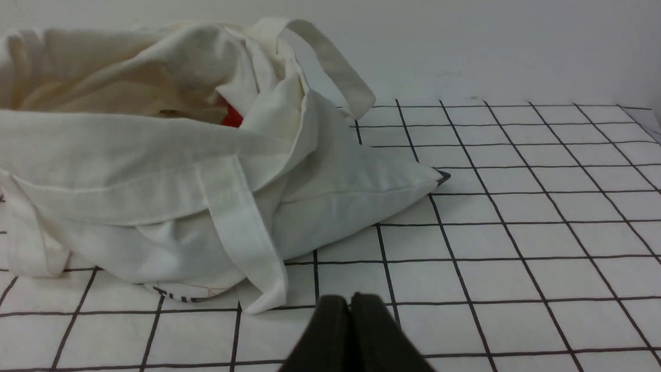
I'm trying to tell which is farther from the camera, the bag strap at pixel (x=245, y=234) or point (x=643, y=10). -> point (x=643, y=10)
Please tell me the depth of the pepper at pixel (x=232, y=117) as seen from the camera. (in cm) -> 38.7 cm
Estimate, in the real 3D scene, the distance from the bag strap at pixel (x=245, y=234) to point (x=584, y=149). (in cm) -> 34.4 cm
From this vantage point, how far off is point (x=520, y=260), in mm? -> 369 mm
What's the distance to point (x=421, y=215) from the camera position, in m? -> 0.406 m
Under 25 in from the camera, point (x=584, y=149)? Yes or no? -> yes
